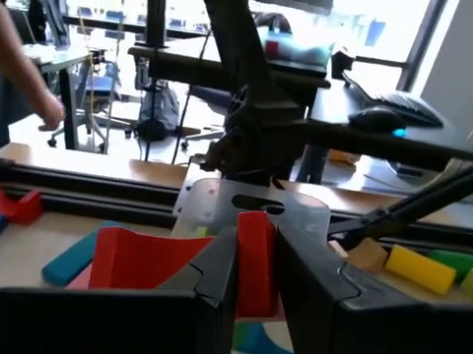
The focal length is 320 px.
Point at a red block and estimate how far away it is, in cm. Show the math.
Position in the image: (255, 265)
Edges: (257, 211), (257, 317)
Apparent size = 317 - 211 = 106 px
Real size: about 2.8 cm
Distance = focal length * real size / apparent size = 320 * 2.8 / 106 = 8.5 cm
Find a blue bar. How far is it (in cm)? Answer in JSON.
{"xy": [75, 261], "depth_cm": 29.9}
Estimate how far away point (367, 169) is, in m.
2.771
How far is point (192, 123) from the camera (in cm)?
301.4
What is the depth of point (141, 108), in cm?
288.7
